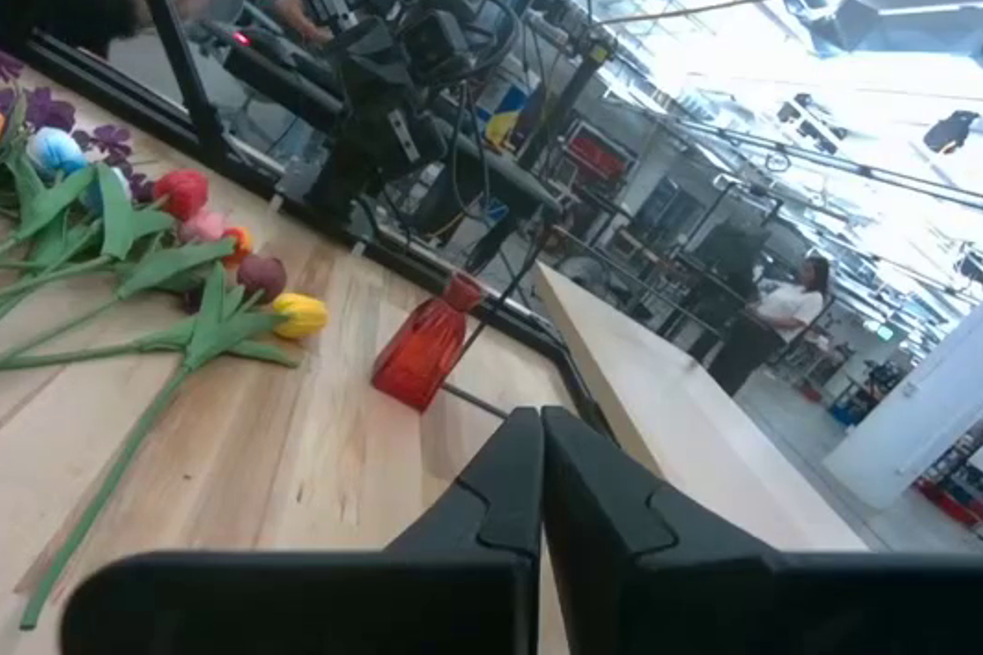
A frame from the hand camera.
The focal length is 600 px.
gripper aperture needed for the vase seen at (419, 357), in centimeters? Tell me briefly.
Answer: 5.3 cm wide.
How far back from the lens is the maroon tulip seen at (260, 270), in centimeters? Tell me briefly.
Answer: I'd say 46.2 cm.
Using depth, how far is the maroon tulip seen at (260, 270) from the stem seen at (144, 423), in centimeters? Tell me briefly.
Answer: Looks like 17.7 cm.
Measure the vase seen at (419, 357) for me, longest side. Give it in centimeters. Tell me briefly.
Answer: Roughly 11.4 cm.
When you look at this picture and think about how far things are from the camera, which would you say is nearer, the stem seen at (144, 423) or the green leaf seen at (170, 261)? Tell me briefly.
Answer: The nearer one is the stem.
